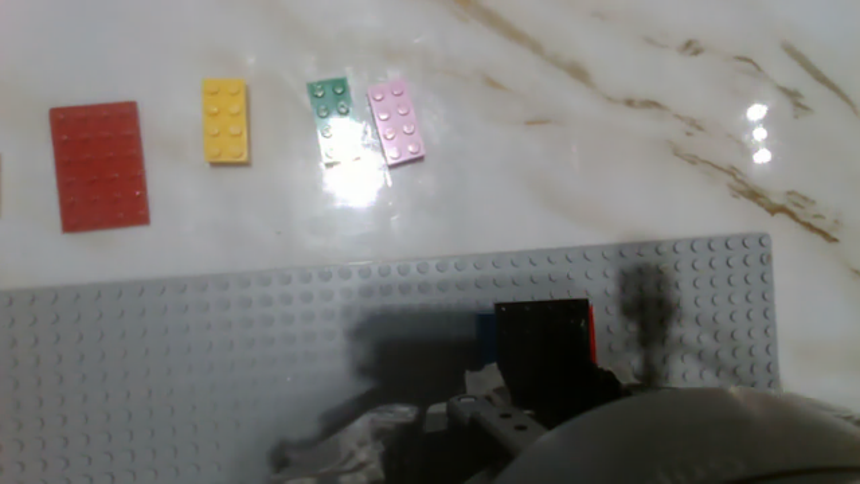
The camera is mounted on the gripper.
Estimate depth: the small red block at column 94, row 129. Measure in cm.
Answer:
approximately 23.5 centimetres
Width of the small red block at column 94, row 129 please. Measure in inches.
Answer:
approximately 1.2 inches
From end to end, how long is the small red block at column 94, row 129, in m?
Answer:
approximately 0.048 metres
